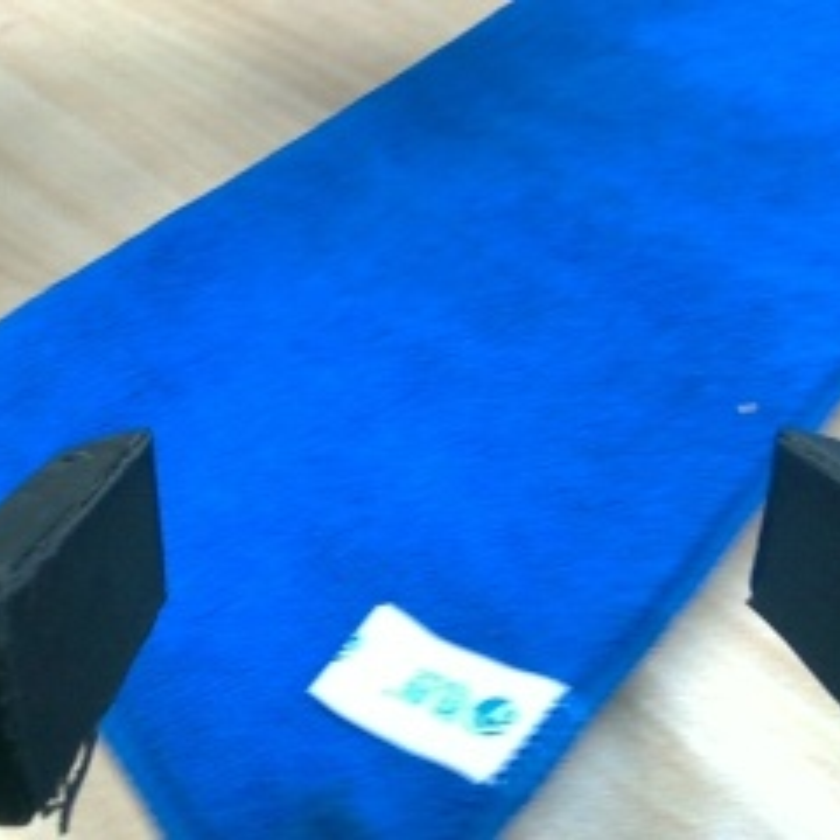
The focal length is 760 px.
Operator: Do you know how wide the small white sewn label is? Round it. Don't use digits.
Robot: two centimetres
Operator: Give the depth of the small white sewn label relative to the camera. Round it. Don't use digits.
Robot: thirteen centimetres
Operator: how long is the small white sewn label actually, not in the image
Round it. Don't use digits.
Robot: four centimetres
